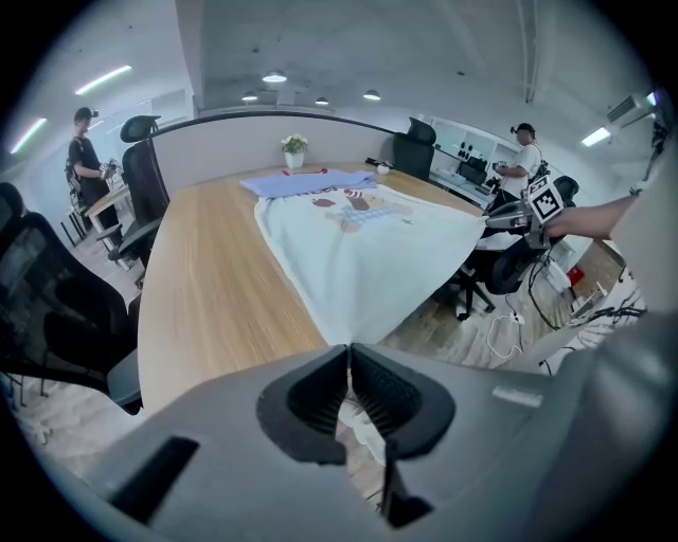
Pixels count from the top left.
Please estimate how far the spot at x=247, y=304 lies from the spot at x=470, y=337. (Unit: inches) 60.3 in
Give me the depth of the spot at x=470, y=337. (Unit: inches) 41.1 in
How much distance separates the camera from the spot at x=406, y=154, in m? 0.994 m
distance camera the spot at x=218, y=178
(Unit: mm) 506 mm
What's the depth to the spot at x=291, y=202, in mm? 365 mm
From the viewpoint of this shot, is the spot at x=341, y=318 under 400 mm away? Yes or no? Yes
